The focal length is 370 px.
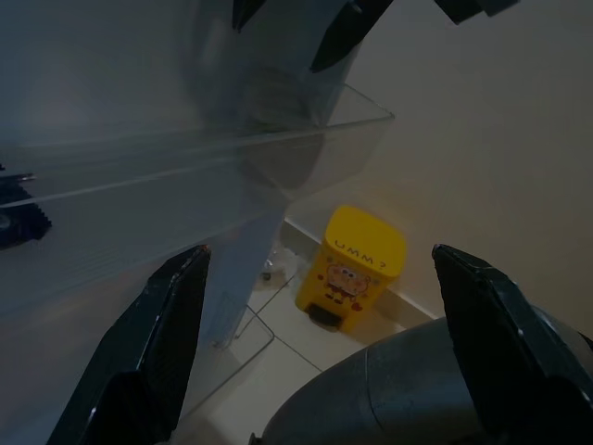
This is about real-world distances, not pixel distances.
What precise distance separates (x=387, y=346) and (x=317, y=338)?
2.500ft

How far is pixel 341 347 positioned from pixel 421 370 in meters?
0.81

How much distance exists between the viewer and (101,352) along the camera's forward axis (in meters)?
0.07

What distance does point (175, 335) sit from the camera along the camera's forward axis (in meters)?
0.08

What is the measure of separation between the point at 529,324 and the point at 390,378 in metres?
0.24

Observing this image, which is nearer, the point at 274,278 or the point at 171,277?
the point at 171,277

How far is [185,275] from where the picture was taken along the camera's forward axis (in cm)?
9.0

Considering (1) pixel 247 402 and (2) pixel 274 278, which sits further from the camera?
(2) pixel 274 278

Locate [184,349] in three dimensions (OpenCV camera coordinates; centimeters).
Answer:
(-2.7, 3.0, 8.7)

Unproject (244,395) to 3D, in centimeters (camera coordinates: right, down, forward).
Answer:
(-12.5, 39.8, 85.3)

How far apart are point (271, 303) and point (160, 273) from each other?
102.2 cm

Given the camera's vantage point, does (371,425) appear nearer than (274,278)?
Yes

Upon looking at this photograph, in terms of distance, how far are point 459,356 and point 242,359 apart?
2.922 ft

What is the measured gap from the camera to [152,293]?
3.27 inches

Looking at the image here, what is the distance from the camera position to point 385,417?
0.29 metres

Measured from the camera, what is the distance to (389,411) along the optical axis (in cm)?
28.5

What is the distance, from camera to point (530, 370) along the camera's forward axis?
69 mm

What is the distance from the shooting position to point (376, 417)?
0.957 ft

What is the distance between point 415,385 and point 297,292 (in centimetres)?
89.3

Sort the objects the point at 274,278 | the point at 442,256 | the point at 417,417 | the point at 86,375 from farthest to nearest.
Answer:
the point at 274,278 → the point at 417,417 → the point at 442,256 → the point at 86,375

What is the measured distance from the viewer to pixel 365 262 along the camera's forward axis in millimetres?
959

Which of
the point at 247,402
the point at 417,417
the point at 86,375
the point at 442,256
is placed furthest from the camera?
the point at 247,402

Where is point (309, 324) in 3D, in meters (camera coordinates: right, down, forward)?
(0.034, 0.294, 1.075)
